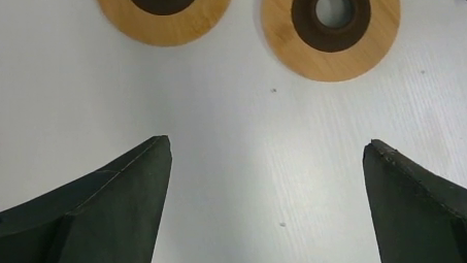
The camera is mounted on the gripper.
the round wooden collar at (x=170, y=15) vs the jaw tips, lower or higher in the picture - higher
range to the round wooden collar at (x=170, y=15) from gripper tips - 0.226m
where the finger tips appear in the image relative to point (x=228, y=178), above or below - above
